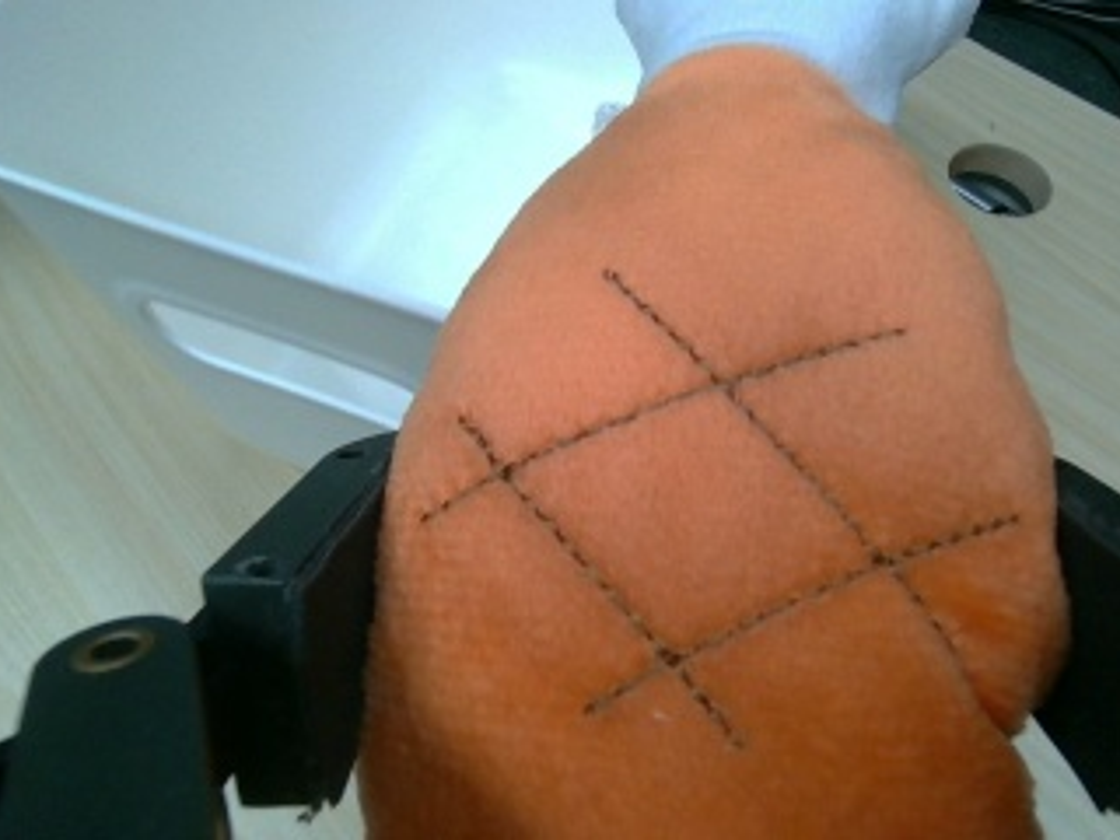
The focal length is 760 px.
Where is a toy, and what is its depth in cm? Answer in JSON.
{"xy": [747, 526], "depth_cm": 6.6}
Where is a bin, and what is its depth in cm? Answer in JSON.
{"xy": [134, 159], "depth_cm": 22.5}
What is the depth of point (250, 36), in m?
0.257
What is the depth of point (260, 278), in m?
0.150
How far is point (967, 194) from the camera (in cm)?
38.4
